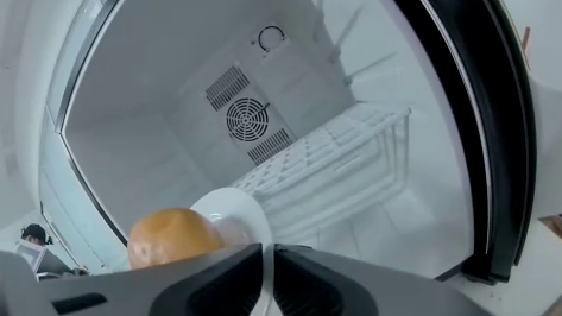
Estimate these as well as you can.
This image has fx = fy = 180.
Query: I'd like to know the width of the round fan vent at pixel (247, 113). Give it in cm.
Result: It's about 7.6 cm across.
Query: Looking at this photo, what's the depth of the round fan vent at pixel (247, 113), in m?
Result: It's roughly 0.318 m from the lens.
